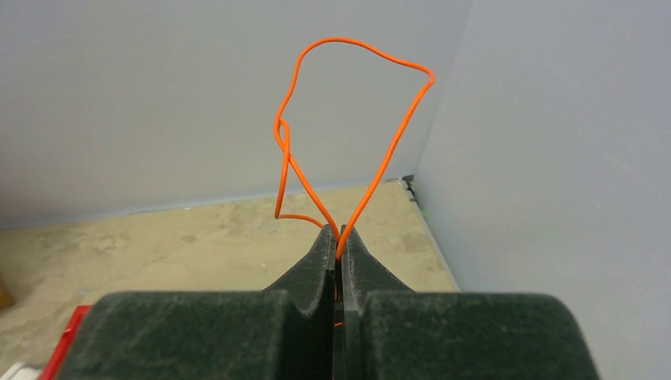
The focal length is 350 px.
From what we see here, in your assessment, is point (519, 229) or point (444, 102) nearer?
point (519, 229)

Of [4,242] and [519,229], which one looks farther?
[4,242]

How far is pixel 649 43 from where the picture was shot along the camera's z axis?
27.5cm

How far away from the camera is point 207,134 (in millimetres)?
527

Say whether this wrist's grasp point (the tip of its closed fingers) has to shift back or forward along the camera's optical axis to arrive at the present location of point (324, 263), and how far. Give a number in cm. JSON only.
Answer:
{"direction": "back", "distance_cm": 5.2}

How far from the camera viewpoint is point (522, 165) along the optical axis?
424 mm

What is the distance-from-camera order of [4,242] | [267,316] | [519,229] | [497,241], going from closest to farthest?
[267,316] < [519,229] < [497,241] < [4,242]

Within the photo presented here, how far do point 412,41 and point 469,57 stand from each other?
0.09 m

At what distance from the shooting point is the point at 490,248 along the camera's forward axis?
0.50 metres

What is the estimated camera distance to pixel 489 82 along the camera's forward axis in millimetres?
466

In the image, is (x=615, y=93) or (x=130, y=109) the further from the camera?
(x=130, y=109)

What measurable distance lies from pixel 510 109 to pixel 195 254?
0.51 meters

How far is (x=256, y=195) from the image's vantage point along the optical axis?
25.29 inches

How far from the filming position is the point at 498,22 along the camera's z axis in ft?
1.43

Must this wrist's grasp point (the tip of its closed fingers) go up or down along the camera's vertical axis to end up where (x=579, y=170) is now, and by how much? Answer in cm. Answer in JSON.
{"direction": "up", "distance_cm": 4.1}

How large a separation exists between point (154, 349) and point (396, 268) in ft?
1.80

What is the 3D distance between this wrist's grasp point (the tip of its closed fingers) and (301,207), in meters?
0.49

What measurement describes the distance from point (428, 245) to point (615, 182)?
318mm

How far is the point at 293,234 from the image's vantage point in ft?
1.93

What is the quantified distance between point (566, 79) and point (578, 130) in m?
0.05

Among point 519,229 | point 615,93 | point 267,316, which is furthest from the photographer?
point 519,229

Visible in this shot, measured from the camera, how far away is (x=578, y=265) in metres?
0.36

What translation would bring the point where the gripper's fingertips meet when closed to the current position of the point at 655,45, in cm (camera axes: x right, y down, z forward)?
(25.2, -13.5, 12.2)

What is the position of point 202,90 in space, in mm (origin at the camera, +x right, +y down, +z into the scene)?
(-194, -146, 474)

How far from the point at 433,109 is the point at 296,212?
12.00 inches

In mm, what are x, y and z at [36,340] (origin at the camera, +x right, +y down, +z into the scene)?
(-398, 187, 442)

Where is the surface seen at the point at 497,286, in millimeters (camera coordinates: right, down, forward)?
(225, 132, 496)
